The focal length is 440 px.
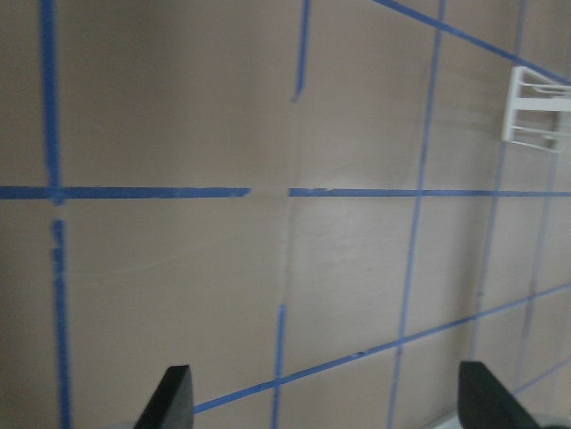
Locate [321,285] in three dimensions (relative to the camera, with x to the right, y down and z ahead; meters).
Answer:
(0.047, 0.092, 0.561)

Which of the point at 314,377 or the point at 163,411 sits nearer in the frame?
the point at 163,411

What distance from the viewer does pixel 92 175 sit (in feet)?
1.194

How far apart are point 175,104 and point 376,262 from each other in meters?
0.363

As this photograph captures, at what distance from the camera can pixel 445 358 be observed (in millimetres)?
801

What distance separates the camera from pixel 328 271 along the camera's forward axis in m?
0.564

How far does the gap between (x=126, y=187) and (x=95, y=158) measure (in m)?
0.036

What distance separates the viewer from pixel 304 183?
50.9 centimetres

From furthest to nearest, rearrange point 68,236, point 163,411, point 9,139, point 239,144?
point 239,144 → point 68,236 → point 9,139 → point 163,411

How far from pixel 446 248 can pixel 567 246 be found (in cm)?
55.2

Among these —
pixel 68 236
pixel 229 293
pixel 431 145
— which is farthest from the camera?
pixel 431 145

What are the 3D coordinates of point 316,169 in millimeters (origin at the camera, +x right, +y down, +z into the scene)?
(37, -53, 516)

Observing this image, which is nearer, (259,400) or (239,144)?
(239,144)

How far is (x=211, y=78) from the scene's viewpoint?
41.2 centimetres

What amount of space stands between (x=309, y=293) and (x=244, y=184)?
0.175m

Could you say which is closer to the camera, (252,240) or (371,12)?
(252,240)

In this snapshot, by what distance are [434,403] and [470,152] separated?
18.24 inches

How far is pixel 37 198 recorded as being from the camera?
1.124ft

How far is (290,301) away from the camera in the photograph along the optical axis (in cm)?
53.3

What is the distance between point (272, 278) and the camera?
20.00 inches

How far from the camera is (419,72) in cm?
59.7

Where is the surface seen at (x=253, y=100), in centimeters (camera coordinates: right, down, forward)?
(-3.3, -11.6, 44.4)

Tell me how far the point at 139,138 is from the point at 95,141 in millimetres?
37
